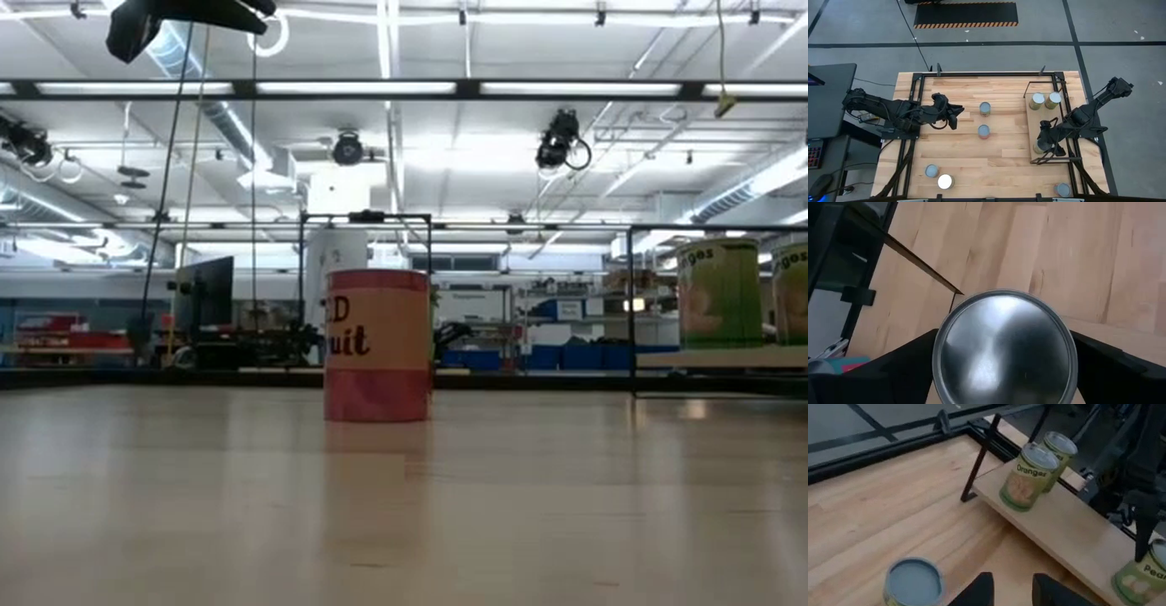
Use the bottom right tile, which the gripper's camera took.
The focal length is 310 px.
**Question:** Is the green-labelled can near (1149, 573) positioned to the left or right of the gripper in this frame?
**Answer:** Right

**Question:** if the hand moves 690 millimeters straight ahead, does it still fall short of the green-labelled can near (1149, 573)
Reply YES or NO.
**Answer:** NO

